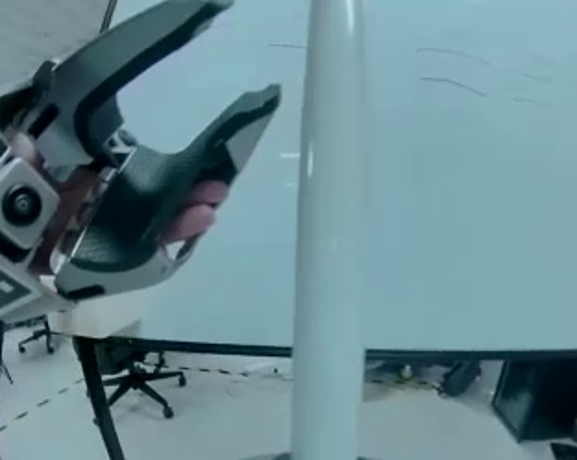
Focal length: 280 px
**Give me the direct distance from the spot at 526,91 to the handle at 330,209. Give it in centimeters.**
53.7 cm

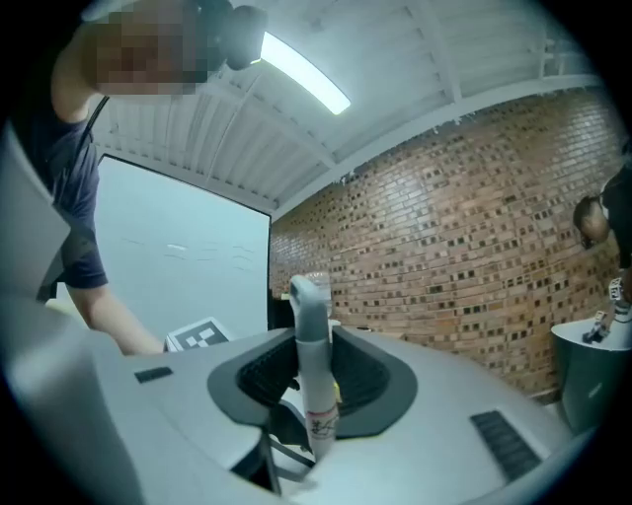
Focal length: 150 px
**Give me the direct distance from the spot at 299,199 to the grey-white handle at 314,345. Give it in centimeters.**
229.9 cm

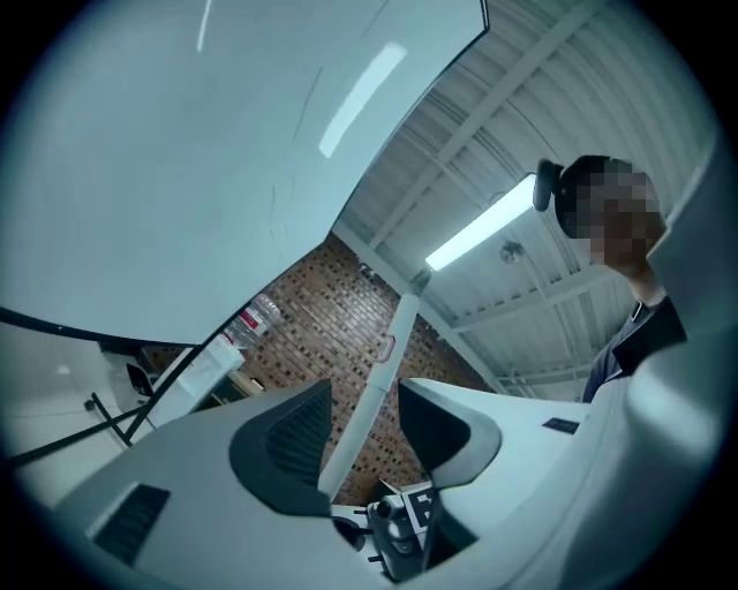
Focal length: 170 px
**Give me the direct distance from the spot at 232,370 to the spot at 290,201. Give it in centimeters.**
115.6 cm

